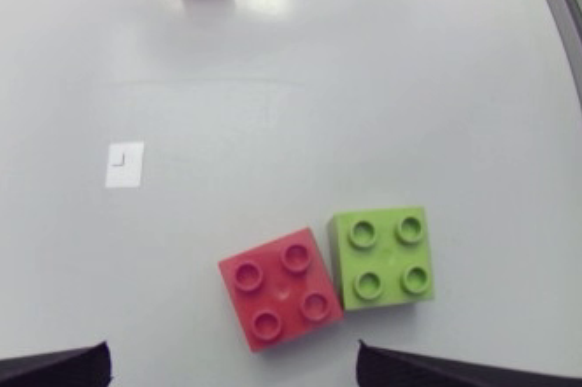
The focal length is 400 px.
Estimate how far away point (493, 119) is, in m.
0.138
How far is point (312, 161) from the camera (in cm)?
14.4
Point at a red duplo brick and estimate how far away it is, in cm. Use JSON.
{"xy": [284, 289], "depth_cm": 12.2}
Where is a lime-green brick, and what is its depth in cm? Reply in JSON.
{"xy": [379, 254], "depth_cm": 12.0}
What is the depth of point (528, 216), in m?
0.134
